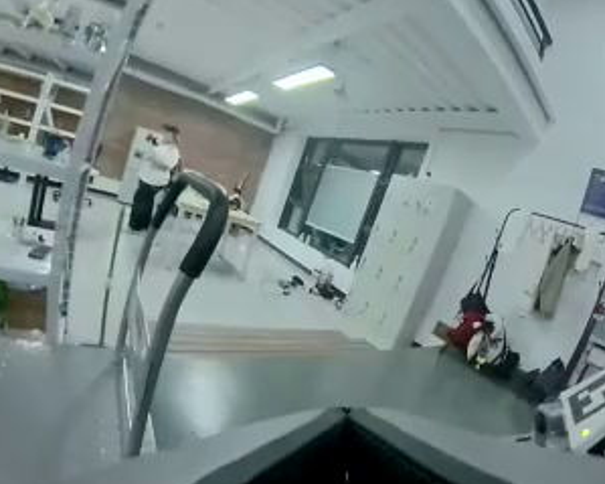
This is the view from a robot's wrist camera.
Q1. Relative to the camera, is point [496, 280] farther off than point [160, 31]? Answer yes or no.
A1. No

Q2. closer one? point [516, 377] / point [154, 124]
A2. Point [516, 377]

Q3. how far apart point [160, 31] and point [154, 124]
A3. 185 centimeters

